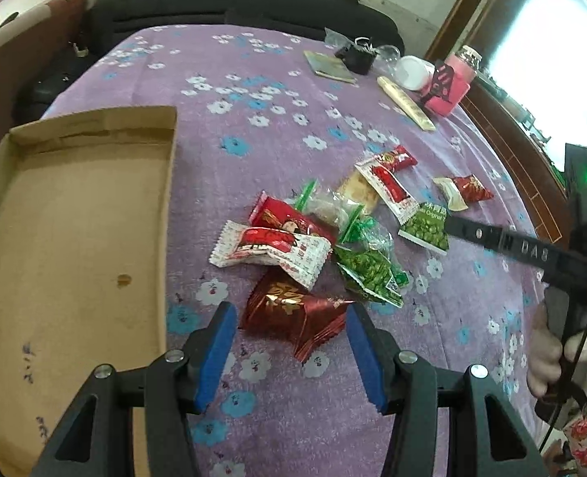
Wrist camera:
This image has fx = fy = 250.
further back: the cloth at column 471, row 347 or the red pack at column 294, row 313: The cloth.
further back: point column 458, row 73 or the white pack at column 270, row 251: Point column 458, row 73.
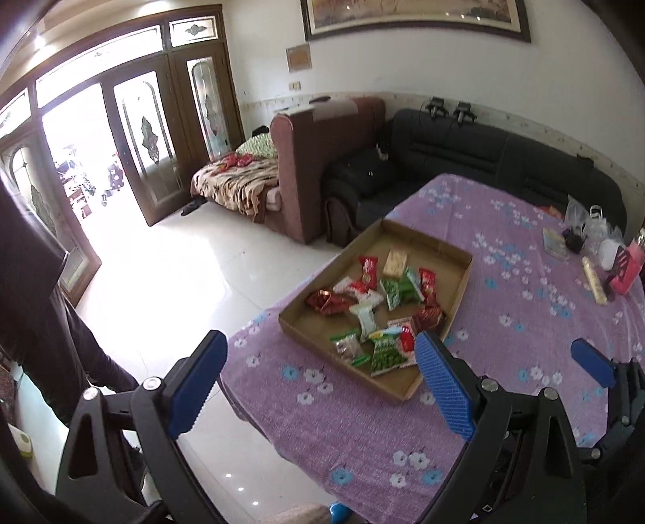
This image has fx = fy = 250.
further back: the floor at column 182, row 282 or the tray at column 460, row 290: The floor.
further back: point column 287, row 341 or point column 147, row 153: Point column 147, row 153.
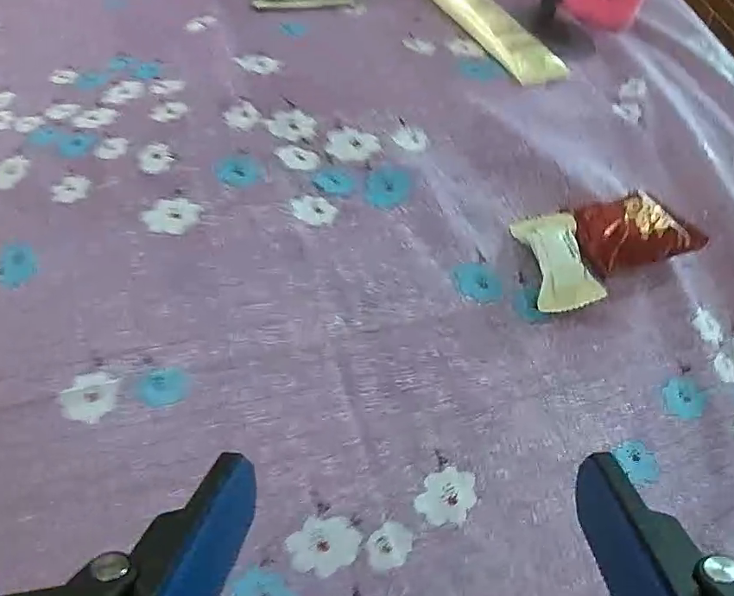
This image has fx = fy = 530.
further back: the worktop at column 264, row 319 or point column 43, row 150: Point column 43, row 150.
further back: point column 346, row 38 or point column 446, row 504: Point column 346, row 38.
